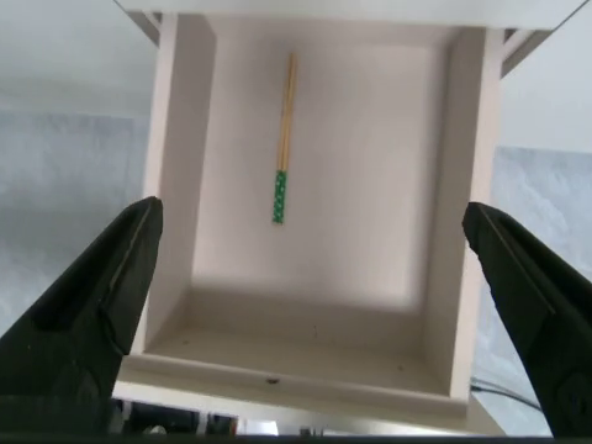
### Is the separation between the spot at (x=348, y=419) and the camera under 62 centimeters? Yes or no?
Yes

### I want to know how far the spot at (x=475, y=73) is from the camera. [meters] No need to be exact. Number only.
0.41

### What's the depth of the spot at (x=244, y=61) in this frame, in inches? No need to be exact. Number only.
21

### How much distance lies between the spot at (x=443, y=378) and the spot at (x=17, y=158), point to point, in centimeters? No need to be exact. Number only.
107

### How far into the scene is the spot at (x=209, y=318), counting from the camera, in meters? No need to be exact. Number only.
0.55

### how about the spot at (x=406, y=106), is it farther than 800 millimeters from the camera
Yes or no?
No

